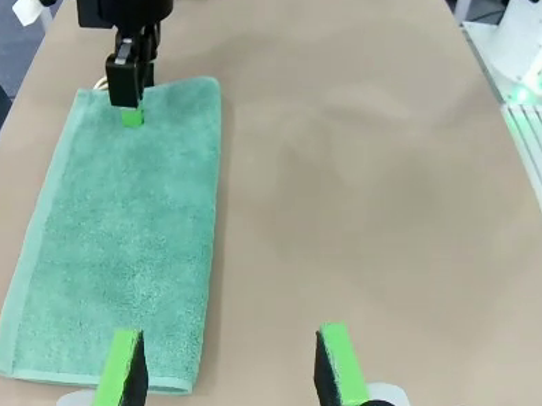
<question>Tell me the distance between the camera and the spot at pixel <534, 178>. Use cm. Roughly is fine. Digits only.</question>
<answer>69</answer>
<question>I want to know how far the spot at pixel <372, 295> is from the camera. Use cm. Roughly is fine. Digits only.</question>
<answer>42</answer>
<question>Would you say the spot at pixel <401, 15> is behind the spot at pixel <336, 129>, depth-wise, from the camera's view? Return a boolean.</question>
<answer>True</answer>
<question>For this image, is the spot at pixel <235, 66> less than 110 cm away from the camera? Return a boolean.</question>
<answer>True</answer>
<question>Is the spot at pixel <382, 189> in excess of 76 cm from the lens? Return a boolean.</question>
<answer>False</answer>
